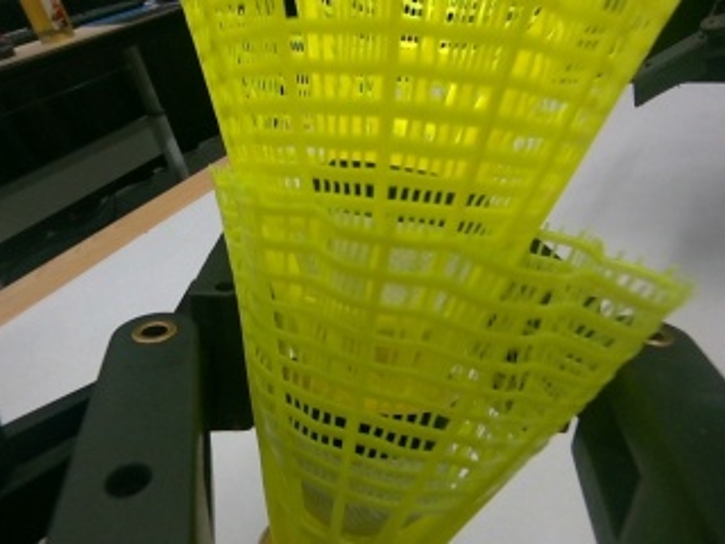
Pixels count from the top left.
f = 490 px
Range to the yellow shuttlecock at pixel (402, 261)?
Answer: 6 cm
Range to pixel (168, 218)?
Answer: 45 cm
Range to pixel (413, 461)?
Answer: 7 cm
